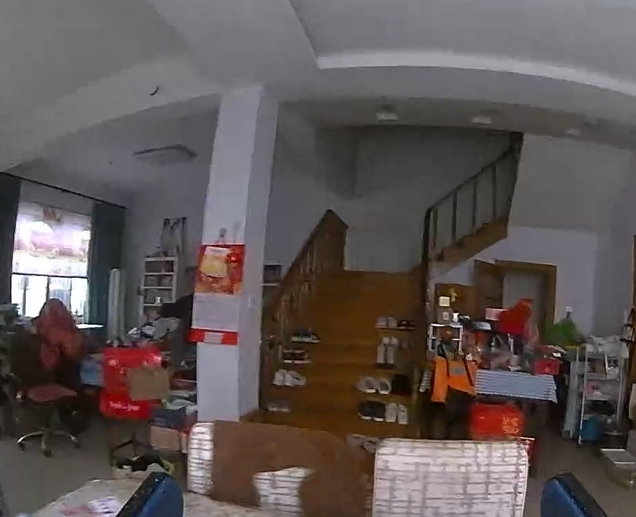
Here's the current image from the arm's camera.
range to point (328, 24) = 7.6 ft.
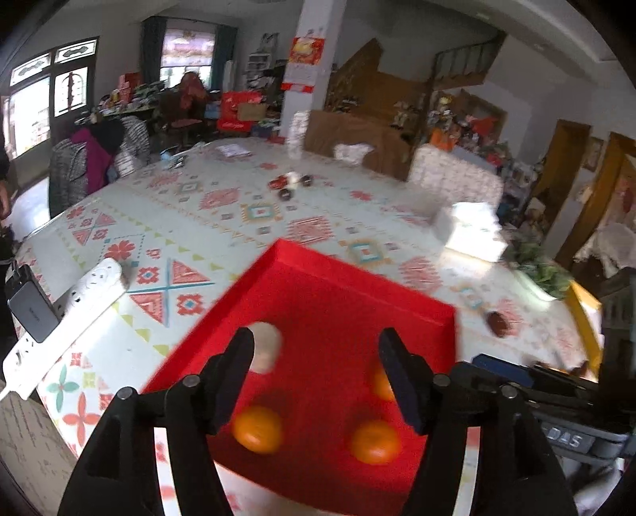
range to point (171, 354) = 0.5 ft.
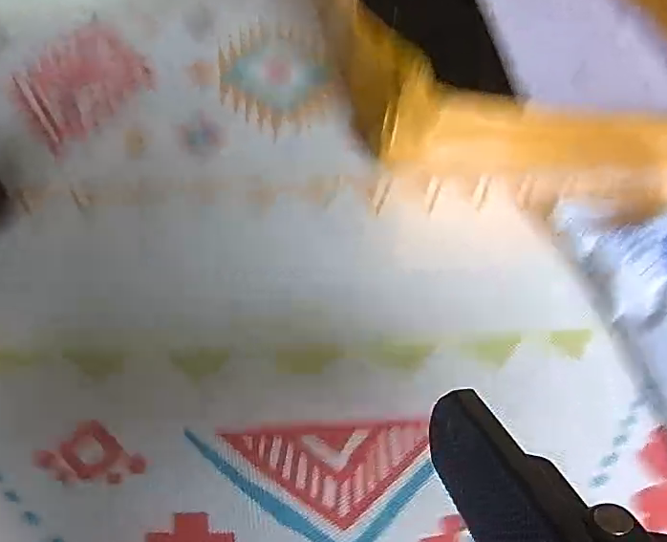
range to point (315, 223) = 0.7 ft.
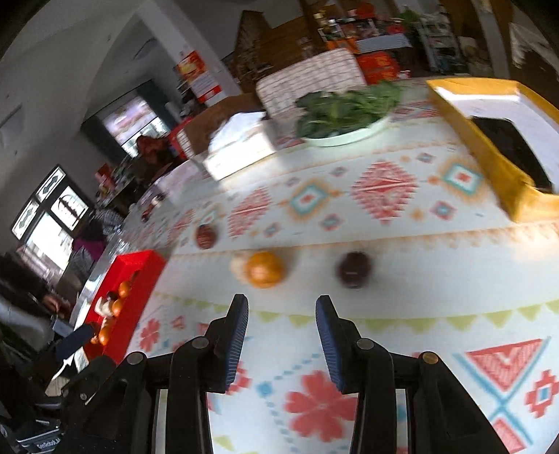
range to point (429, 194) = 0.6 ft.
